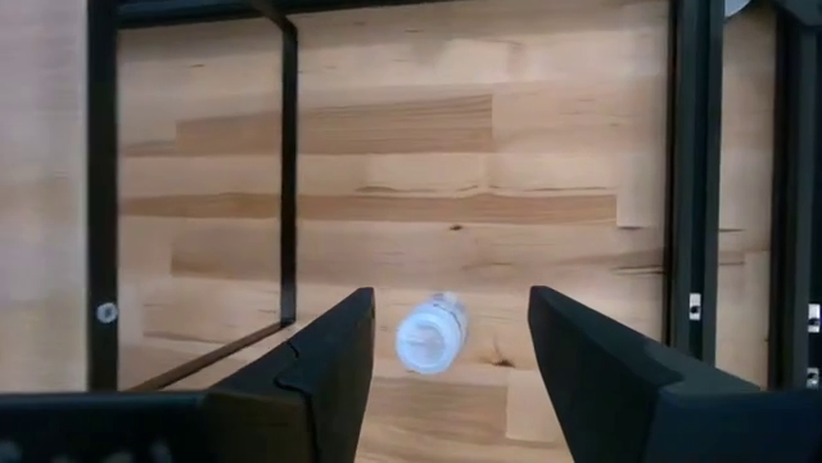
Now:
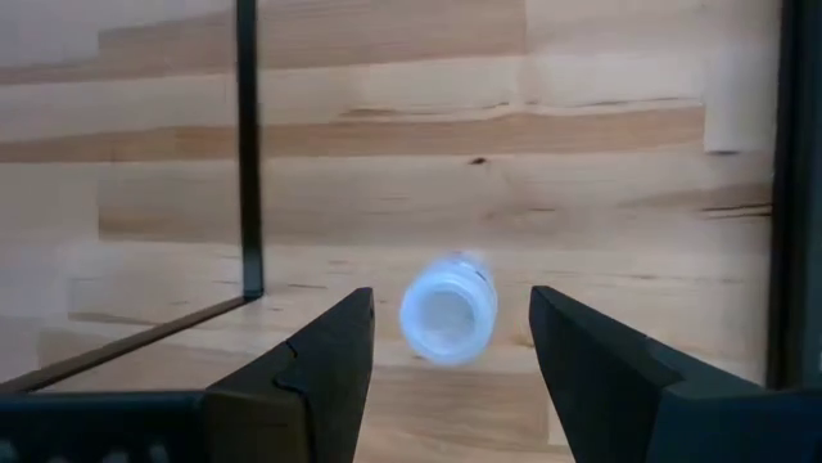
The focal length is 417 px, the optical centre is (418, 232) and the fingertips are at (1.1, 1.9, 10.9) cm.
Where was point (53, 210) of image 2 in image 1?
[137, 252]
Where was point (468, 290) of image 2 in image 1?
[442, 323]
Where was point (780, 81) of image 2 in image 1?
[666, 178]
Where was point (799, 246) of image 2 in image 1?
[677, 296]
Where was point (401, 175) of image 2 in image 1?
[400, 235]
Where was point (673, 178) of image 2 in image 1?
[595, 244]
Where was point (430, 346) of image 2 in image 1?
[418, 363]
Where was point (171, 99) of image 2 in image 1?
[232, 172]
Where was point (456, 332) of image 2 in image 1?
[434, 352]
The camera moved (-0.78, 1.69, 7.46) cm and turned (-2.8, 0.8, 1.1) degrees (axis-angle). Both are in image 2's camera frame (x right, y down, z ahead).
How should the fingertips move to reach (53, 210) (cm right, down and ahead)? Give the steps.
Same point in image 1: (137, 252)
Lens distortion: small
Corrected for the turn = (137, 252) rotated by (2.8, -0.8, -1.1) degrees = (129, 237)
Parallax in x = 129 - 53 = 76 px
Pixels from centre = 129 - 418 = -289 px
Depth = (focal length · move right - pixels from centre · move ahead) / parallax = (417 · (-0.78) - (-289) · 7.46) / 76 = (-325.26 - (-2155.94)) / 76 = 1830.68 / 76 = 24.1 cm
Right of the camera ≈ -21.5 cm
Down from the camera ≈ -1.3 cm
Offset = (right, down, depth) - fingertips = (-21.5, -1.3, 24.1) - (1.1, 1.9, 10.9) = (-22.6, -3.2, 13.2) cm
If I closed now, would that point be between the fingertips? no
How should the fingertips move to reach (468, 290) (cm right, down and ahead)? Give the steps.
Same point in image 1: (442, 323)
Lens distortion: small
Corrected for the turn = (442, 323) rotated by (2.8, -0.8, -1.1) degrees = (437, 301)
Parallax in x = 437 - 468 = -31 px
Pixels from centre = 437 - 418 = 19 px
Depth = (focal length · move right - pixels from centre · move ahead) / parallax = (417 · (-0.78) - 19 · 7.46) / (-31) = (-325.26 - 141.74) / (-31) = -467 / (-31) = 15.1 cm
Right of the camera = (x - centre x) · depth / focal length = (468 - 418) · 15.1 / 417 = 1.8 cm
Down from the camera = (y - centre y) · depth / focal length = (290 - 232) · 15.1 / 417 = 2.1 cm
Offset = (right, down, depth) - fingertips = (1.8, 2.1, 15.1) - (1.1, 1.9, 10.9) = (0.7, 0.2, 4.2) cm
If I closed now, would that point be between the fingertips? no
